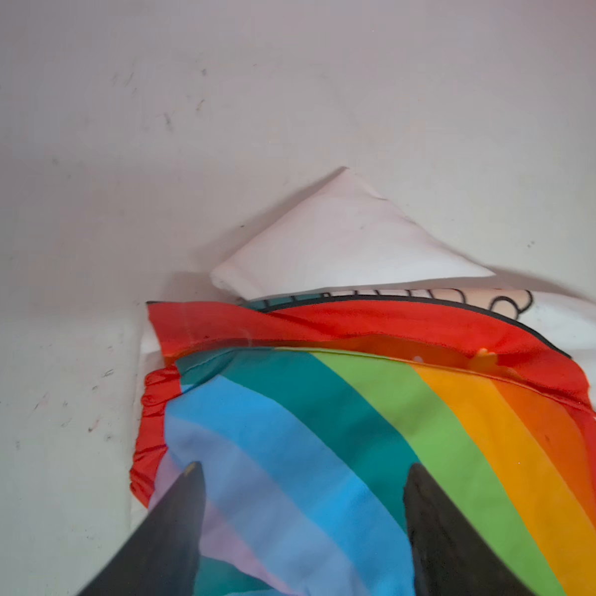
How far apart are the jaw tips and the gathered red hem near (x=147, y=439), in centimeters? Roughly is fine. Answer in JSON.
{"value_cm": 14}
